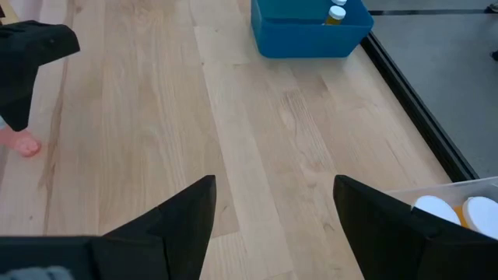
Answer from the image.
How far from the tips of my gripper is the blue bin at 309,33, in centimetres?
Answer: 33.4 centimetres
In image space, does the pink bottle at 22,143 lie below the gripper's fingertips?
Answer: no
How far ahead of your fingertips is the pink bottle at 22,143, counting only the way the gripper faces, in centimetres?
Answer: 15.4 centimetres
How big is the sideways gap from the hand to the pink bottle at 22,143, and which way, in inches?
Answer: left 10.0 inches
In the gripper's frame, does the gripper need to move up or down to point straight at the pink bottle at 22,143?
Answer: down
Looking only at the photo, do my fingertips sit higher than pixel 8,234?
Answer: yes
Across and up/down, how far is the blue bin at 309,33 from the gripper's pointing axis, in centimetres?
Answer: right 7.8 centimetres; up 7.6 centimetres
